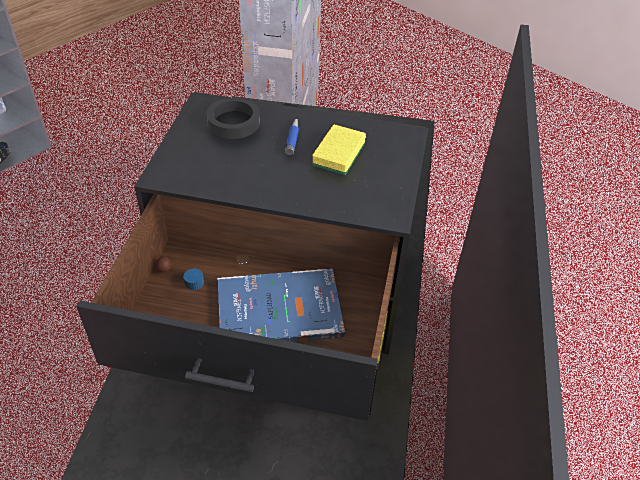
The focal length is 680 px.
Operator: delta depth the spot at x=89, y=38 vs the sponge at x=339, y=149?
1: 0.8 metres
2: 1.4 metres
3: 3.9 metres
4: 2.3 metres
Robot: 4: 2.3 metres
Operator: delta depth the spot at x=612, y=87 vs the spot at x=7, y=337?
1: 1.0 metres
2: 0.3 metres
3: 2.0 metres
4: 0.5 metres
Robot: 1: 1.0 metres
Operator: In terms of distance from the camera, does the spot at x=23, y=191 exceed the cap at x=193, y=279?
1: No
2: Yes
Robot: 2: Yes
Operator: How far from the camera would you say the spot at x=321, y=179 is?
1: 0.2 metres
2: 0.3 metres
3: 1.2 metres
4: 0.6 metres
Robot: 3: 1.2 metres
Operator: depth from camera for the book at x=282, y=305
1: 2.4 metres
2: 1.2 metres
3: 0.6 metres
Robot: 2: 1.2 metres
